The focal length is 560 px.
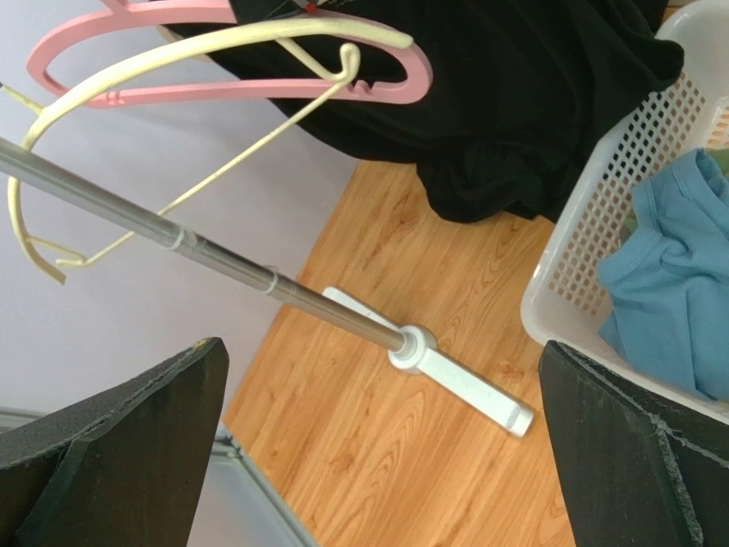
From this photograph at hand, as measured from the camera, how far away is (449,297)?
2.315ft

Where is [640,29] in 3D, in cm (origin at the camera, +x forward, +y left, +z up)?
(42.6, -21.5, 18.9)

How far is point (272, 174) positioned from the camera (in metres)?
0.832

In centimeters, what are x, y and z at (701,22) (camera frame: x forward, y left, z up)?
(49.8, -30.8, 22.9)

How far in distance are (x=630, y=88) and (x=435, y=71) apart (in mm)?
163

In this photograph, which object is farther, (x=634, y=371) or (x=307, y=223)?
(x=307, y=223)

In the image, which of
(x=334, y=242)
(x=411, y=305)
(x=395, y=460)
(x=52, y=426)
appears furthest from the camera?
(x=334, y=242)

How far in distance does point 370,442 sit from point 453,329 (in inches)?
7.14

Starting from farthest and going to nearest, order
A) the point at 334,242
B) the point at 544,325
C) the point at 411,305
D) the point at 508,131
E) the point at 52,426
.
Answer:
the point at 334,242 > the point at 411,305 > the point at 508,131 > the point at 544,325 > the point at 52,426

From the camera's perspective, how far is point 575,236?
51.6 centimetres

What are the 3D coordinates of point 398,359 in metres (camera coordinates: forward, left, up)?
(0.690, -0.043, -0.107)

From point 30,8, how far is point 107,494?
0.673m

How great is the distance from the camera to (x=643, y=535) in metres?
0.086

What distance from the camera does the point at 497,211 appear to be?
2.091 ft

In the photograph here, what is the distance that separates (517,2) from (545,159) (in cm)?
25.2

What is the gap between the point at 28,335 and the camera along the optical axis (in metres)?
0.711

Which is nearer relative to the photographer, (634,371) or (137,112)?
(634,371)

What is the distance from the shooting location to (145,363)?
820 mm

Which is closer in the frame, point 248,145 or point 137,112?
point 137,112

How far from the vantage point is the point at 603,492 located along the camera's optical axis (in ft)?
0.337

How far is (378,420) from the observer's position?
0.717 metres

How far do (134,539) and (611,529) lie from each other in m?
0.085

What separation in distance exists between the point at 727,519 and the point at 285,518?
798mm
